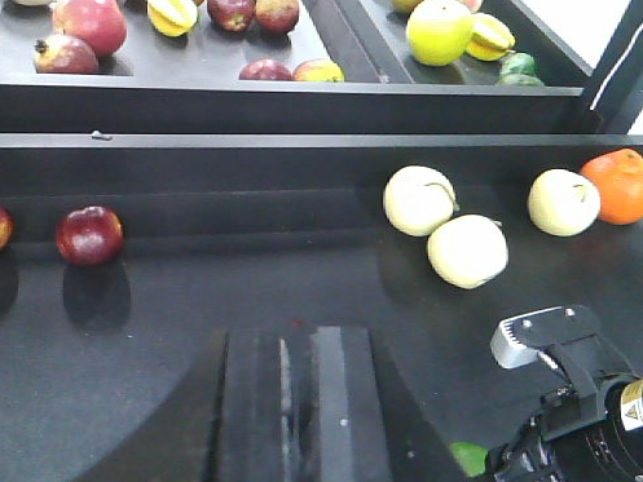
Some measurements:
the orange at (622, 182) z-depth (metres) = 0.797
the spot at (325, 247) z-depth (metres) = 0.721
the pale apples at (419, 198) z-depth (metres) = 0.715
the red apples at (88, 235) z-depth (metres) = 0.598
the spot at (321, 449) z-depth (metres) = 0.084
the spot at (202, 418) z-depth (metres) = 0.089
